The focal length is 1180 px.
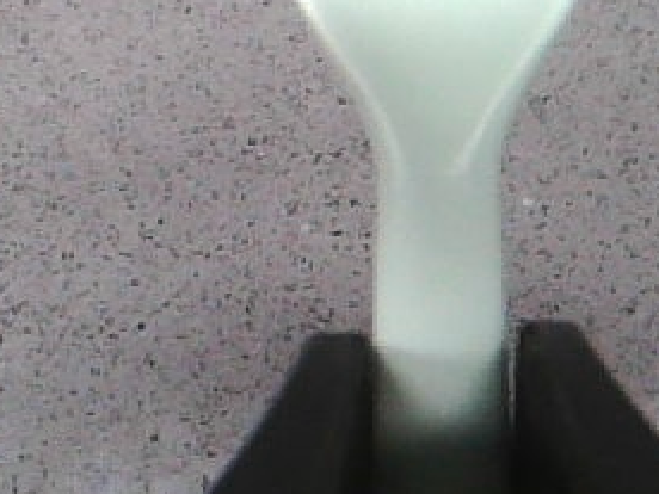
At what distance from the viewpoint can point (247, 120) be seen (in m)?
0.386

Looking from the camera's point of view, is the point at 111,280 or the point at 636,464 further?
the point at 111,280

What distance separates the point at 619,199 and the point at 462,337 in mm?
277

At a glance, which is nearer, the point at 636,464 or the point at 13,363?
the point at 636,464

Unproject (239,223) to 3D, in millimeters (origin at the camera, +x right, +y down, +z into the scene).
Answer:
(-28, -8, 380)

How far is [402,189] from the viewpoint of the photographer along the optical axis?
0.382ft

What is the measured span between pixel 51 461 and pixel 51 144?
0.318 ft

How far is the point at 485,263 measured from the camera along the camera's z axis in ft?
0.380

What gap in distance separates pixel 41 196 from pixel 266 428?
30.0 centimetres

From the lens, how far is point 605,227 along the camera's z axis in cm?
37.7

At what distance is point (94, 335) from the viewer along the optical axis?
1.230 feet

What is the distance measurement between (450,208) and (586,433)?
0.029m

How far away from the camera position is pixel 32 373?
373 mm

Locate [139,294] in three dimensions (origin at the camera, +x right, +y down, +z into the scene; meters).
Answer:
(-0.058, 0.014, 0.377)

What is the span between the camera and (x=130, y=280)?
37.8 centimetres

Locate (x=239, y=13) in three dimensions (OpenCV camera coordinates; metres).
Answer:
(-0.030, -0.078, 0.393)

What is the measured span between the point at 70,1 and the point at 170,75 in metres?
0.042

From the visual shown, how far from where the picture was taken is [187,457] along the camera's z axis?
14.49 inches

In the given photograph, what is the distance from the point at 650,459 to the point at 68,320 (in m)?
0.303

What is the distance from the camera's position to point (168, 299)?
0.376 m
